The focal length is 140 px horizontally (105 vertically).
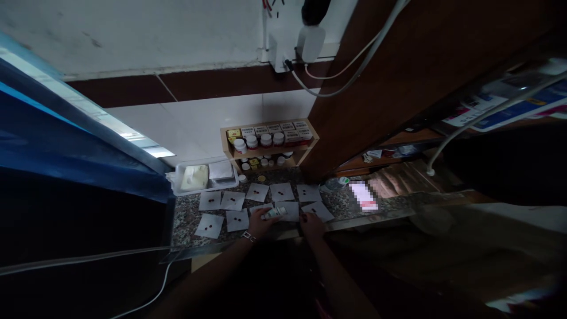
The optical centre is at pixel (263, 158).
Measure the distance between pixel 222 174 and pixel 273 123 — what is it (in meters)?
0.378

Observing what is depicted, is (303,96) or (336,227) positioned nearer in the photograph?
(303,96)

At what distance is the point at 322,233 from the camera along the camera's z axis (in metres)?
0.488

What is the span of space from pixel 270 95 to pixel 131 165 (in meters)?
0.534

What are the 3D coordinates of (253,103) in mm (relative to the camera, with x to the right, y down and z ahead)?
(-28, -197, 381)

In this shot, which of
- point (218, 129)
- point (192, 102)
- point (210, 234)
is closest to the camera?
point (192, 102)

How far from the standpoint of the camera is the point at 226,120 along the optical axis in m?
0.424

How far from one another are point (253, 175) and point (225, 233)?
0.326 metres

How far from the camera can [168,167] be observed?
0.669m

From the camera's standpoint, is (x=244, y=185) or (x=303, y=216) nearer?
(x=303, y=216)

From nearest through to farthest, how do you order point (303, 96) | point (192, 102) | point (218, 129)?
point (192, 102) < point (303, 96) < point (218, 129)

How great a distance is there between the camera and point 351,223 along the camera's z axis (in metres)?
0.578

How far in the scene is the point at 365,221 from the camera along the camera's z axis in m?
0.594

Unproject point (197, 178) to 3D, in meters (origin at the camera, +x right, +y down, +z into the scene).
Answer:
(-0.287, 0.116, 0.603)

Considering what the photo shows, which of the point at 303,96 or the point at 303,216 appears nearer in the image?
the point at 303,96

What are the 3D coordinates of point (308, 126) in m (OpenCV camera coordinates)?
(0.144, -0.137, 0.454)

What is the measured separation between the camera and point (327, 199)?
61.1 cm

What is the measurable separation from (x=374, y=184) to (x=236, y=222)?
2.107 feet

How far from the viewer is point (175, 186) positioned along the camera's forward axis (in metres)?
0.604

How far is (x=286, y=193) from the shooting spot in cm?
62.3

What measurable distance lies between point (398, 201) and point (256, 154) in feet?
2.272

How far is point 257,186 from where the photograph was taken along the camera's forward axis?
642 millimetres

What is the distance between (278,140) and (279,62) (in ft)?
0.833
